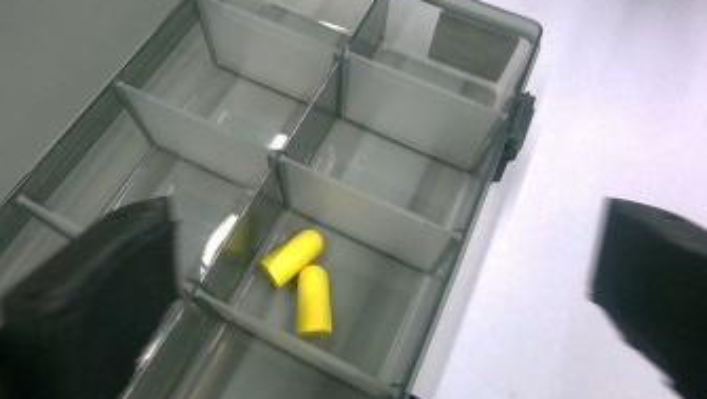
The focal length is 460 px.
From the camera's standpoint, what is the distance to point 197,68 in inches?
8.12

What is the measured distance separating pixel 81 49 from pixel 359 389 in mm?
190

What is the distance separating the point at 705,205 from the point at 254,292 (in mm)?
195

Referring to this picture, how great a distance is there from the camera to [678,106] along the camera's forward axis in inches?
8.74

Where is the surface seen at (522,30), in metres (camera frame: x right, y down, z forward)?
(0.066, -0.067, 0.180)

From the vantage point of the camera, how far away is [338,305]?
170mm

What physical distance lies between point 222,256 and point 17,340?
0.084 metres

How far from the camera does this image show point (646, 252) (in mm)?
79

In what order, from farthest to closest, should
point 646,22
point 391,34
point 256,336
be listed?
point 646,22 → point 391,34 → point 256,336

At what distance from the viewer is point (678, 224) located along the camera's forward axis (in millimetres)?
80

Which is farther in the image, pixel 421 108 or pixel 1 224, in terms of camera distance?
pixel 421 108

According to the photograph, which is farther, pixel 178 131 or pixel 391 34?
pixel 391 34

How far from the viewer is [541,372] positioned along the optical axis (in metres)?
0.167

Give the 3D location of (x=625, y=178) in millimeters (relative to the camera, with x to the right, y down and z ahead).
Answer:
(120, -9, 203)

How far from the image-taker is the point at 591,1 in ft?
0.813

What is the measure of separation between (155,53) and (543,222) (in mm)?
168

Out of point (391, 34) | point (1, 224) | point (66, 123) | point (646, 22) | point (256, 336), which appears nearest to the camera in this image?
point (1, 224)

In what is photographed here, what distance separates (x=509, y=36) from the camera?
0.184 m

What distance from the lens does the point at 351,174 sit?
19.2 centimetres

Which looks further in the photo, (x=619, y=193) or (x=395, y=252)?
(x=619, y=193)

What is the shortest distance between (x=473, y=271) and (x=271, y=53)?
0.119m

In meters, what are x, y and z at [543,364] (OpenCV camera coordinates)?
(0.069, 0.060, 0.168)

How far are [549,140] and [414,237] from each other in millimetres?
96
